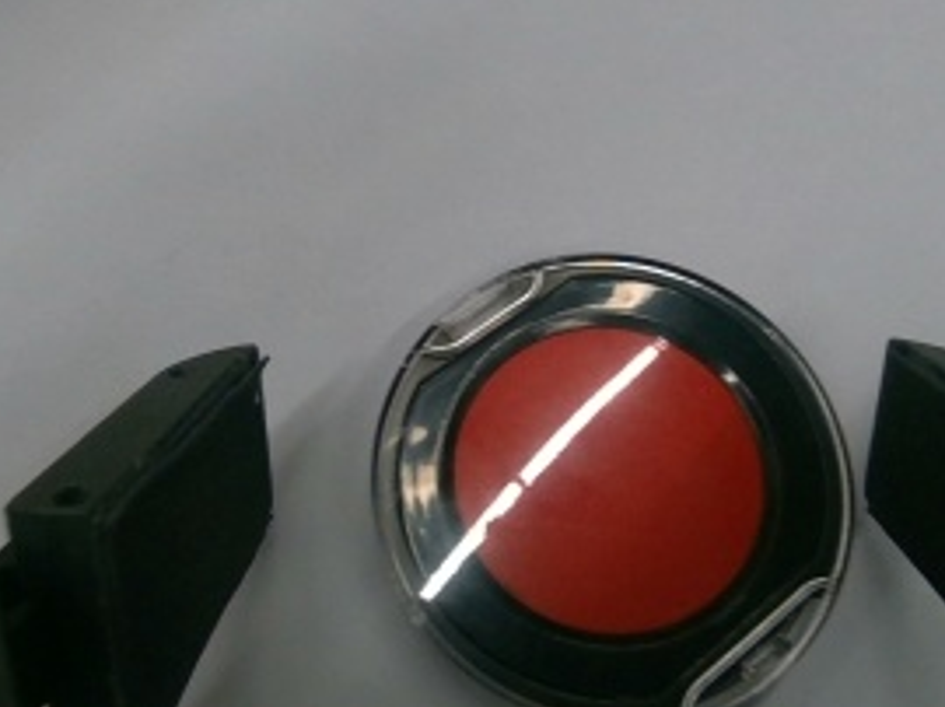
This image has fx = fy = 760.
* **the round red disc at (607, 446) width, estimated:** 4.0 cm
